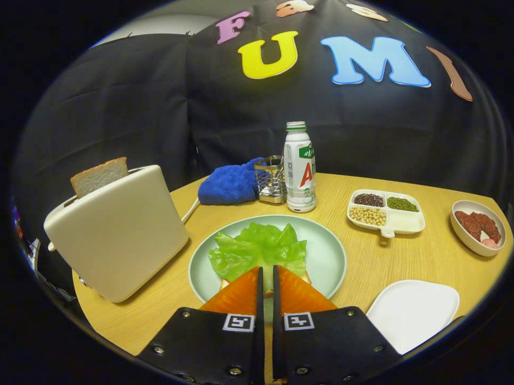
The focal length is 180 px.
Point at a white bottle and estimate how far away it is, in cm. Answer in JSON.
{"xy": [300, 168], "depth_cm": 32.5}
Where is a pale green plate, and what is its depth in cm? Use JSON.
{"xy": [329, 251], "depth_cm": 22.2}
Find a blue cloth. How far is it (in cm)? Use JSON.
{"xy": [229, 184], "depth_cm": 43.4}
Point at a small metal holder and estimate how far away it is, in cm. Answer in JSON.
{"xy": [271, 179], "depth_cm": 40.3}
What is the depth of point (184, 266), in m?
0.238
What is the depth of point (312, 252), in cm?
23.5
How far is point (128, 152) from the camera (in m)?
0.670
